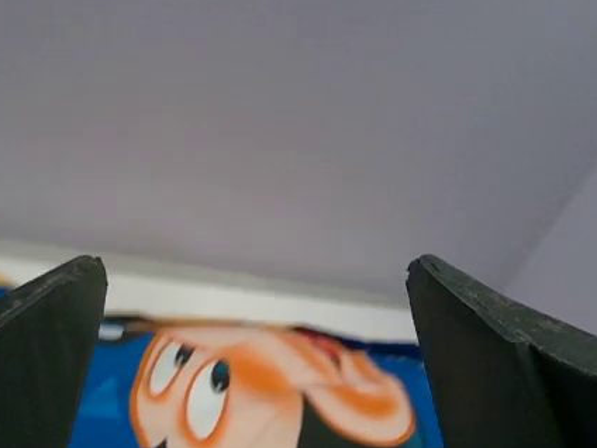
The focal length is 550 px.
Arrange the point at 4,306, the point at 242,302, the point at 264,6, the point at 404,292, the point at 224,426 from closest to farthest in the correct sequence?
the point at 4,306
the point at 224,426
the point at 264,6
the point at 242,302
the point at 404,292

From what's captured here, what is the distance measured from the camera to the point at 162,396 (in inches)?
16.47

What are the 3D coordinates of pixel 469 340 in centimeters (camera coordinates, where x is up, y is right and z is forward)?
(-2.2, 3.3, 10.9)

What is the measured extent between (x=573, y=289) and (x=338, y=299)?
426 millimetres

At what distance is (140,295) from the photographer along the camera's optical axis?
800 mm

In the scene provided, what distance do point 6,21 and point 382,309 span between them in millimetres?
753

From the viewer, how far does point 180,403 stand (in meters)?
0.420

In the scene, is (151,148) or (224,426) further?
(151,148)

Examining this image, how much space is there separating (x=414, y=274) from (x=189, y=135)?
0.646 metres

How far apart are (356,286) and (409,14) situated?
0.498 m

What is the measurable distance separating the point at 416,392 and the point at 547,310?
0.592m

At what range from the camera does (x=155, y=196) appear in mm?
798

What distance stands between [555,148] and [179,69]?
660mm

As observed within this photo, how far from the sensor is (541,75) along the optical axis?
0.863 meters

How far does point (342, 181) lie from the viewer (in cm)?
87.9

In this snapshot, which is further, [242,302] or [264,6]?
[242,302]

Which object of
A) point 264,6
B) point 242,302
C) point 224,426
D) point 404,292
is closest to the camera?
point 224,426

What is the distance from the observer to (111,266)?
2.710 ft

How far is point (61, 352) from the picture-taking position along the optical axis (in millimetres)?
119

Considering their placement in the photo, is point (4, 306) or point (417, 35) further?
point (417, 35)

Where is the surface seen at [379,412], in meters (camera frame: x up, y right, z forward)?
(-0.174, 0.075, 0.518)

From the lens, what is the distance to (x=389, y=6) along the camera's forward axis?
0.725 m

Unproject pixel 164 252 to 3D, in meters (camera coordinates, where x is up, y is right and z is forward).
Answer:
(-0.045, -0.212, 0.862)
